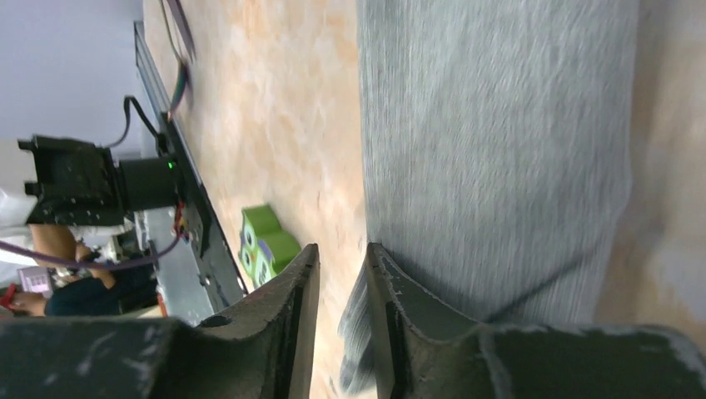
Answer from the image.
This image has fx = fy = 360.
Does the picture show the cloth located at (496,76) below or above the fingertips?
above
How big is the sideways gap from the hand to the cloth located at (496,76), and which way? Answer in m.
right by 0.042 meters
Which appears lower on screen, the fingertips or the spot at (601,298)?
the spot at (601,298)
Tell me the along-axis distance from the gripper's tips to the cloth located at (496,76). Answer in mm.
around 5 millimeters
